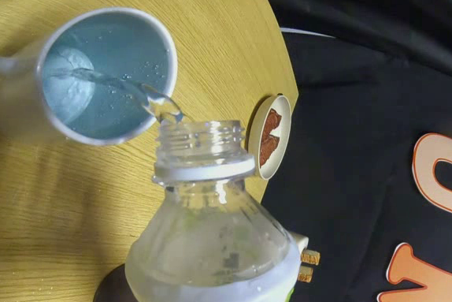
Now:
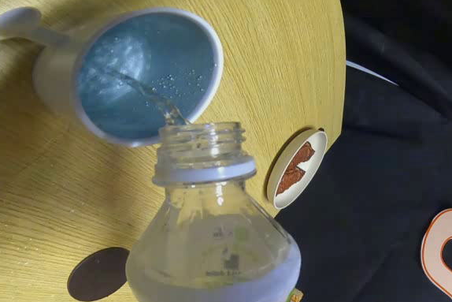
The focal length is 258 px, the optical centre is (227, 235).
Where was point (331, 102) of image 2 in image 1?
[279, 67]
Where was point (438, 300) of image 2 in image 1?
[450, 222]
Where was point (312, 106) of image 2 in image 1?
[264, 76]
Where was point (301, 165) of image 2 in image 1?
[273, 133]
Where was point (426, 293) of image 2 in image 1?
[436, 218]
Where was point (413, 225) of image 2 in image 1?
[398, 157]
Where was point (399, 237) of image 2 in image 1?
[390, 172]
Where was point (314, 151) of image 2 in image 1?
[281, 116]
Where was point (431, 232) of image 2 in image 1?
[418, 159]
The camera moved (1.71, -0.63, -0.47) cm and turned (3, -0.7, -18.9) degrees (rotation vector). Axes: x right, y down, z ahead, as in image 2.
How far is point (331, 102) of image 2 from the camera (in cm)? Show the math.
Same point in image 1: (279, 67)
Lens distortion: too large to triangulate
Estimated depth ≈ 47.1 cm
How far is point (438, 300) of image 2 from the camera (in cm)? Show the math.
Same point in image 1: (450, 222)
Lens distortion: too large to triangulate
Estimated depth ≈ 48.7 cm
